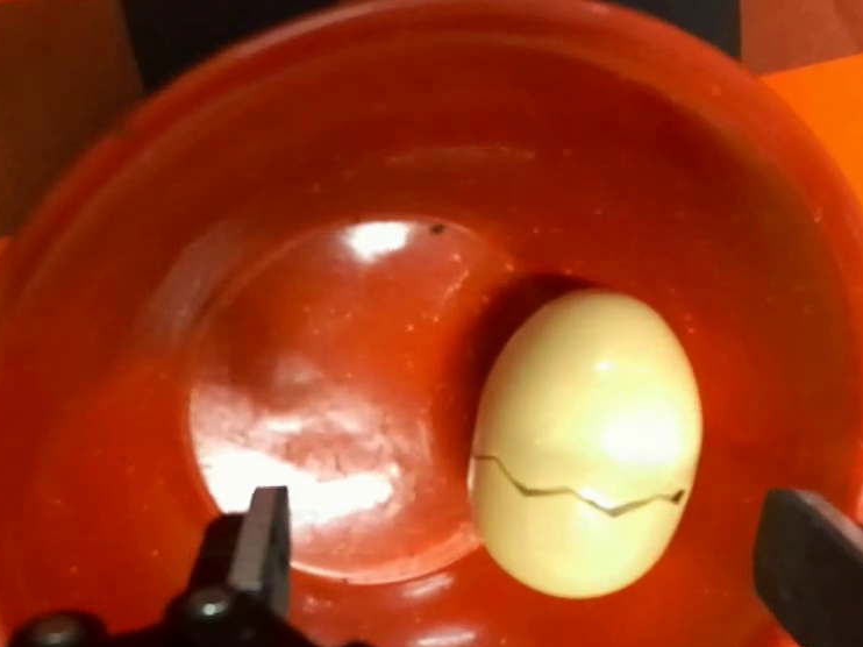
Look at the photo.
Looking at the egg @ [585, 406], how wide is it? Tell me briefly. The egg @ [585, 406] measures 4 cm across.
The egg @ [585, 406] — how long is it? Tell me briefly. The object referred to as the egg @ [585, 406] is roughly 6 cm long.
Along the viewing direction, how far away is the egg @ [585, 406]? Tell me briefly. The egg @ [585, 406] sits 16 cm from the camera.
